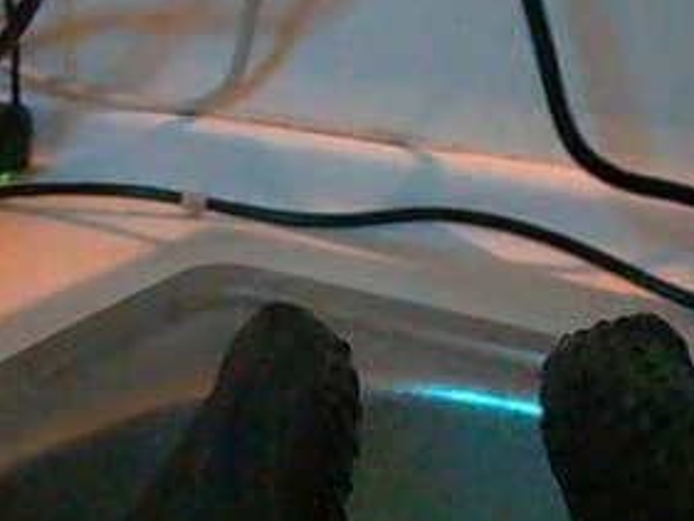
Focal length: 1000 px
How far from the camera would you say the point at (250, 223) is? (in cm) 40.2cm
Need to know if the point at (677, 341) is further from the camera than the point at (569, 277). No
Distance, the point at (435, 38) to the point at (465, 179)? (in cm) 5.5cm
